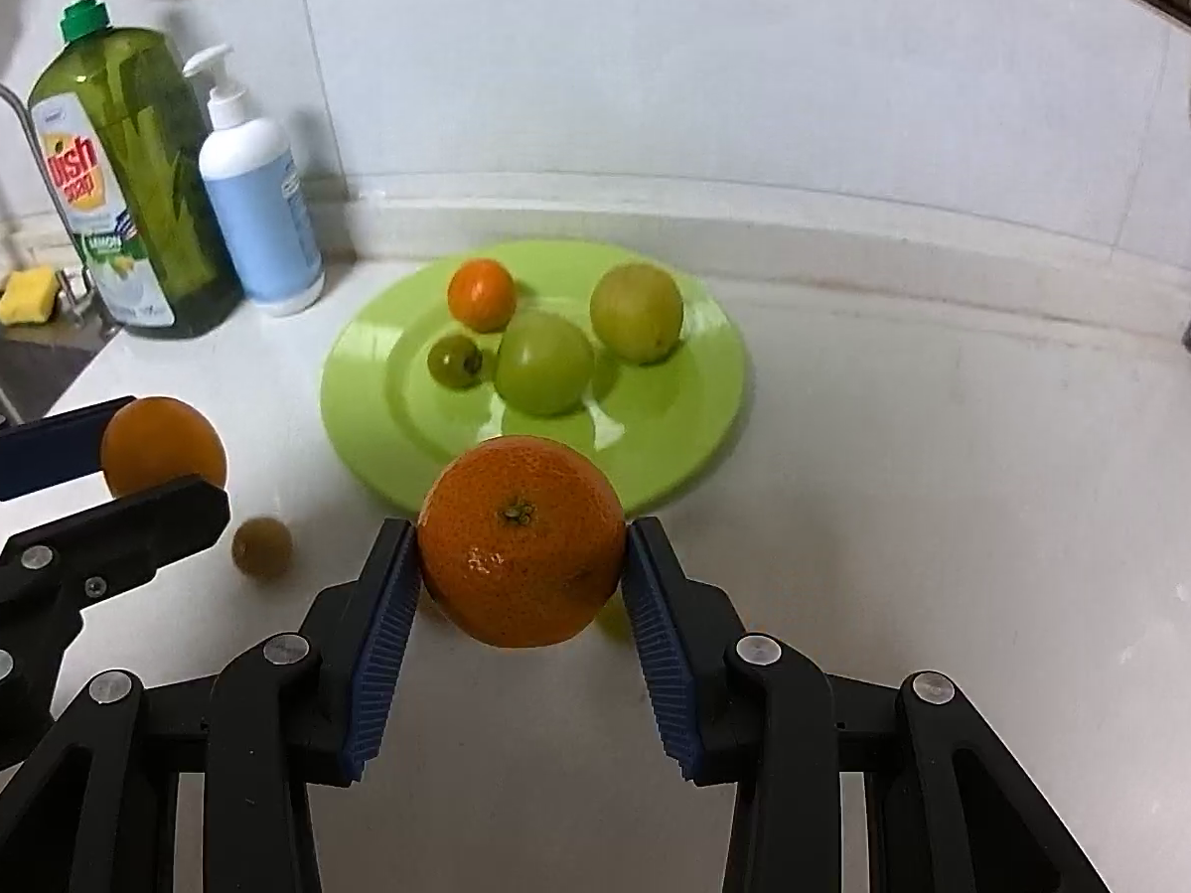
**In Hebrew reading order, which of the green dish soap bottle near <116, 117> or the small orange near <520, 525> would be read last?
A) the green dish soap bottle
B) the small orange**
A)

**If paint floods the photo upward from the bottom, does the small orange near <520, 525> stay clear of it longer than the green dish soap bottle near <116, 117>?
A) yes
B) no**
B)

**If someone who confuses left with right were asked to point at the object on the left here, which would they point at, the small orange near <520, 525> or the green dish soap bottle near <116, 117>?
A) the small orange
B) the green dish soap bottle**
A)

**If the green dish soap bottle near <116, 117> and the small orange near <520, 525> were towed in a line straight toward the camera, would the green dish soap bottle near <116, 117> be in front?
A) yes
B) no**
B)

